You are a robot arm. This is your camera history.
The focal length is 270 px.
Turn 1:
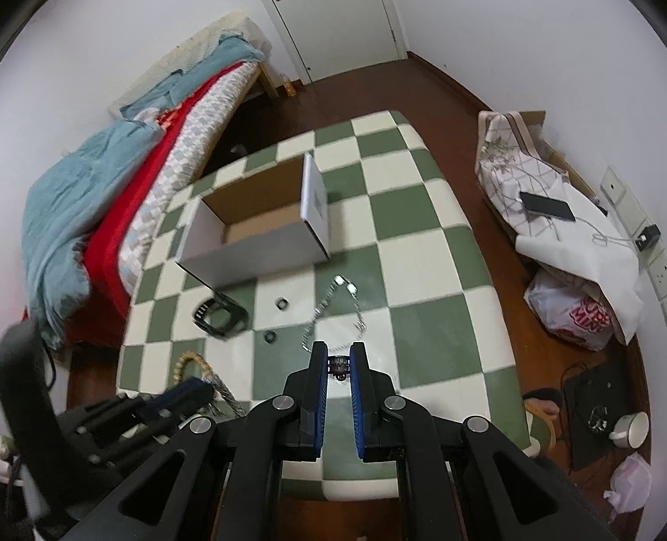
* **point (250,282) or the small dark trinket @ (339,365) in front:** small dark trinket @ (339,365)
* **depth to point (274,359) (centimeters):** 27
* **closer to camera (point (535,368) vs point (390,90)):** point (535,368)
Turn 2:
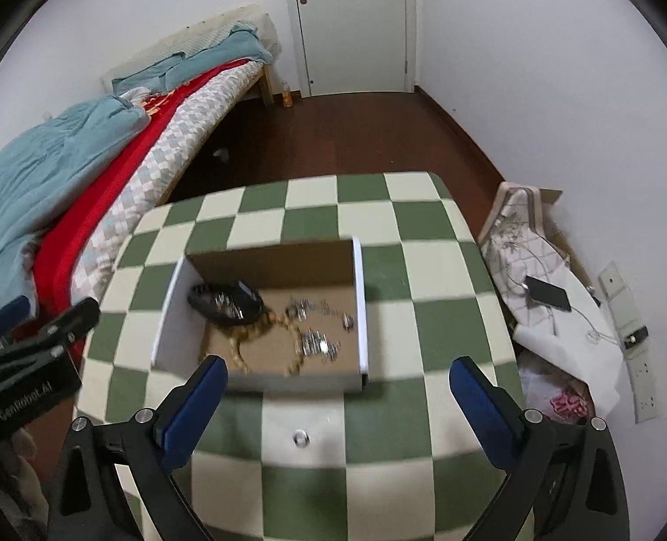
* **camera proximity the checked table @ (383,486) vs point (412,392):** checked table @ (383,486)
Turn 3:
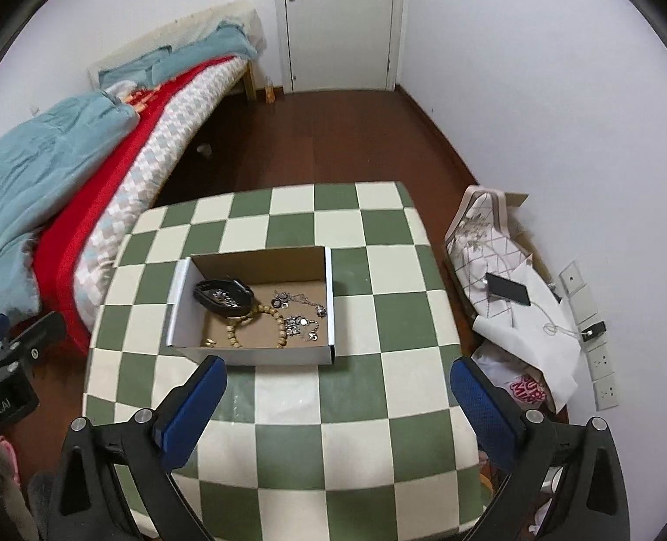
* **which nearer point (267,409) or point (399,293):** point (267,409)
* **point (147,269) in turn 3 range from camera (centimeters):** 39
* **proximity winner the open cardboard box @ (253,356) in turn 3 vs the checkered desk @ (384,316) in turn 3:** open cardboard box
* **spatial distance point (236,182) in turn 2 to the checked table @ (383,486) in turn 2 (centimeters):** 134
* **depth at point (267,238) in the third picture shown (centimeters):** 41
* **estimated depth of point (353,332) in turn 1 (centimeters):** 26
